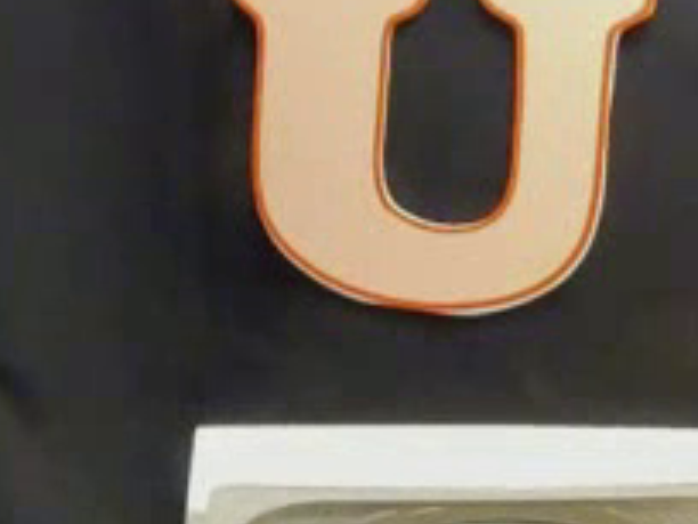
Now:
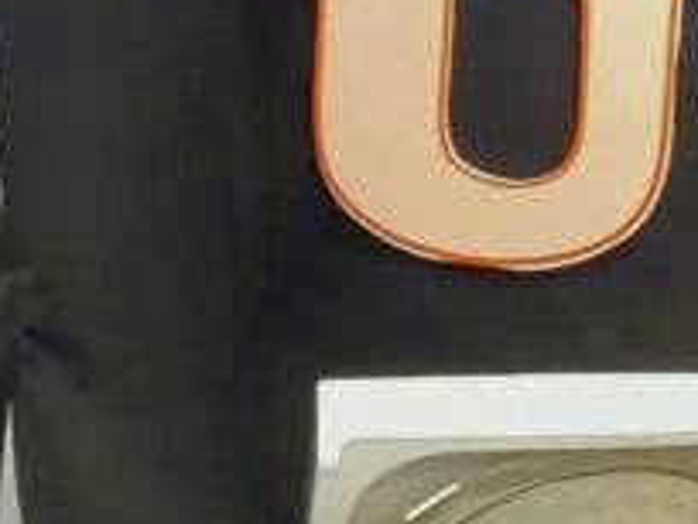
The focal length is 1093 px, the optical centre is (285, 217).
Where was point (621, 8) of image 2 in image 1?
[555, 54]
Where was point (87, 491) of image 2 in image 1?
[29, 521]
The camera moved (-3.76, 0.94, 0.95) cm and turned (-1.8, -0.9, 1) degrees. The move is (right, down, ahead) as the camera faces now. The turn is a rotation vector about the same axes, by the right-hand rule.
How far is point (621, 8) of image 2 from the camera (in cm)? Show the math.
Same point in image 1: (555, 54)
Lens distortion: too large to triangulate
Depth by eye ≈ 77.2 cm
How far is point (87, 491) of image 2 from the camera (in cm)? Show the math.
Same point in image 1: (29, 521)
Lens distortion: too large to triangulate
Depth by eye ≈ 101.0 cm
